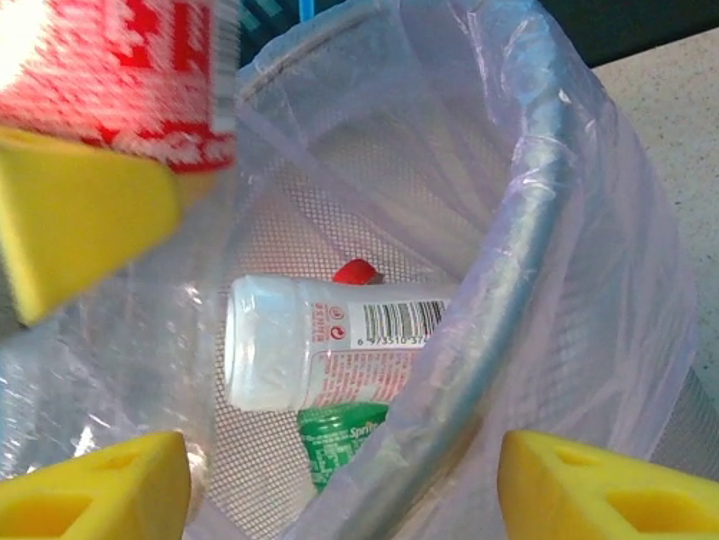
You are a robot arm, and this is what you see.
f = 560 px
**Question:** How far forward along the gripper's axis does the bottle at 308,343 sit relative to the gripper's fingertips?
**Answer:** 11.3 centimeters

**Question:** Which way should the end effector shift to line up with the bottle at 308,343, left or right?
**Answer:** Left

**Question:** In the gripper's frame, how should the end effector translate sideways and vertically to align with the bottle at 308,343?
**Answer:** Left by 1.2 centimeters / down by 5.7 centimeters

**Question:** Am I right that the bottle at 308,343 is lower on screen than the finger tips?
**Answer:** No

